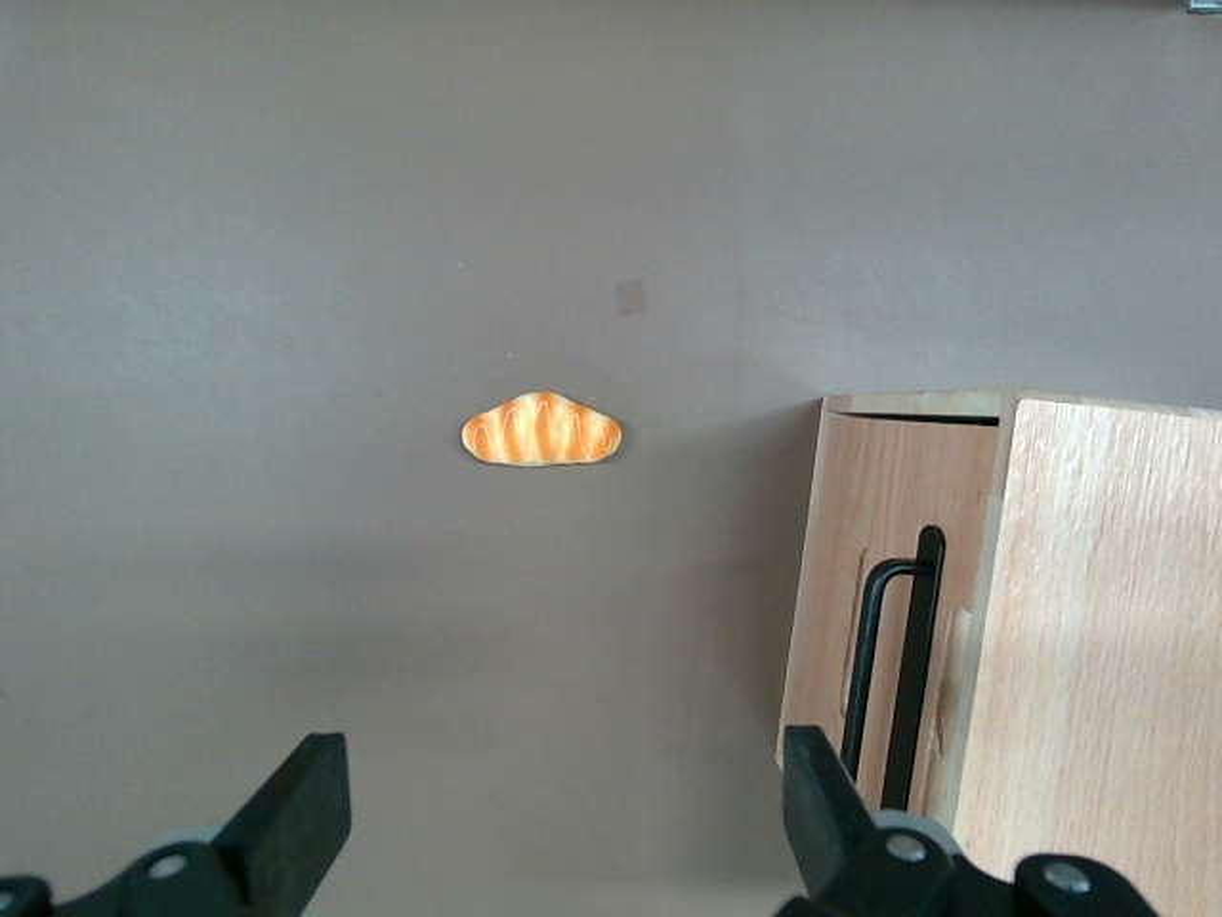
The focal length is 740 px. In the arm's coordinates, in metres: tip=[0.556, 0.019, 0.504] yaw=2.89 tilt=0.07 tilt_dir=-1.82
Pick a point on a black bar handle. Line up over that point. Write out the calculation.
Black bar handle: pixel (921, 660)
Spot straight below the gripper: (600, 473)
Offset right in the picture ≈ 0.179 m
Offset up in the picture ≈ -0.076 m
Picture right, in the arm's axes = (cos(yaw), sin(yaw)) = (cos(2.89), sin(2.89)) = (-0.969, 0.249)
Picture up, in the arm's axes = (-sin(yaw), cos(yaw)) = (-0.249, -0.969)
Move = offset right × picture right + offset up × picture up = 0.179 × (-0.969, 0.249) + (-0.076) × (-0.249, -0.969) = (-0.155, 0.118) m
Goal = tip + move = (0.556, 0.019) + (-0.155, 0.118) = (0.401, 0.137) m
Length of the move = √((-0.155)² + 0.118²) = 0.195 m
Lined up already (within 0.02 m)? 0.195 ≥ 0.02, so no
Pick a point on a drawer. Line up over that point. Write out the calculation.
Drawer: pixel (900, 572)
Spot straight below the gripper: (600, 473)
Offset right in the picture ≈ 0.168 m
Offset up in the picture ≈ -0.028 m
Picture right, in the arm's axes = (cos(yaw), sin(yaw)) = (cos(2.89), sin(2.89)) = (-0.969, 0.249)
Picture up, in the arm's axes = (-sin(yaw), cos(yaw)) = (-0.249, -0.969)
Move = offset right × picture right + offset up × picture up = 0.168 × (-0.969, 0.249) + (-0.028) × (-0.249, -0.969) = (-0.156, 0.069) m
Goal = tip + move = (0.556, 0.019) + (-0.156, 0.069) = (0.400, 0.088) m
Length of the move = √((-0.156)² + 0.069²) = 0.171 m
Lined up already (within 0.02 m)? 0.171 ≥ 0.02, so no
